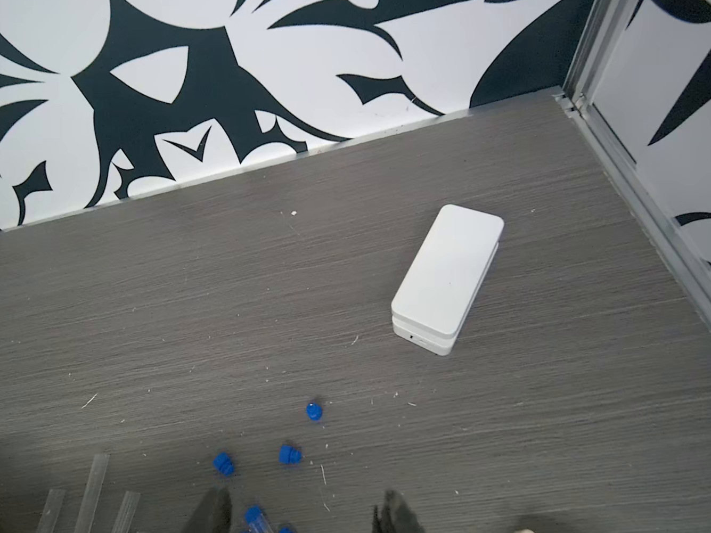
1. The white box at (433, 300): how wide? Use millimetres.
69
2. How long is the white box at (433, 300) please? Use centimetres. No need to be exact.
15
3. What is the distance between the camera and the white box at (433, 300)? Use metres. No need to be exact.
0.36
